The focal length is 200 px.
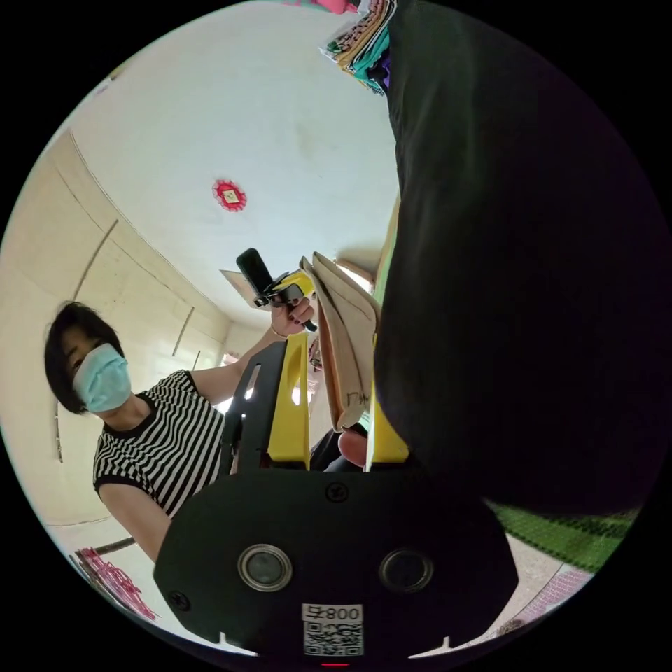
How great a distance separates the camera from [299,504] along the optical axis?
0.134ft

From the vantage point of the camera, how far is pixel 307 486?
0.04m

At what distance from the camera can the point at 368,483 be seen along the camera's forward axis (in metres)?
0.05

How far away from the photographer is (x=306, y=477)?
47mm
